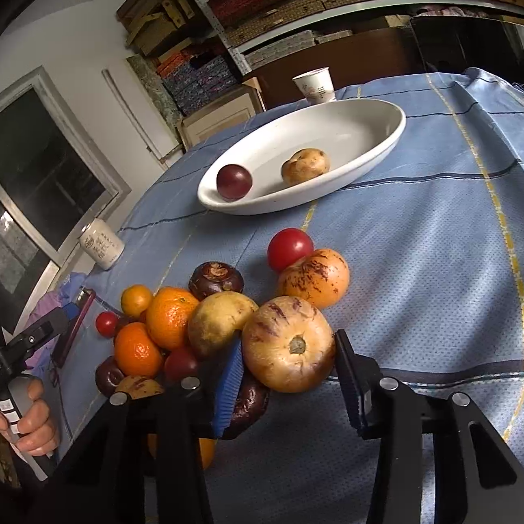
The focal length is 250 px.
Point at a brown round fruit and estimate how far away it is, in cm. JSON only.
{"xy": [288, 339], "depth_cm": 10.8}
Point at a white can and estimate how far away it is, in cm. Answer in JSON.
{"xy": [98, 240], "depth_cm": 33.8}
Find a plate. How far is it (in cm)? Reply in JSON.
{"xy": [358, 132], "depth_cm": 27.1}
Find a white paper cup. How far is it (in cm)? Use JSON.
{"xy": [315, 84], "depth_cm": 36.8}
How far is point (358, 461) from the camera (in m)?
0.086
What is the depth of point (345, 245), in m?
0.173
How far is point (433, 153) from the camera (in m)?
0.197
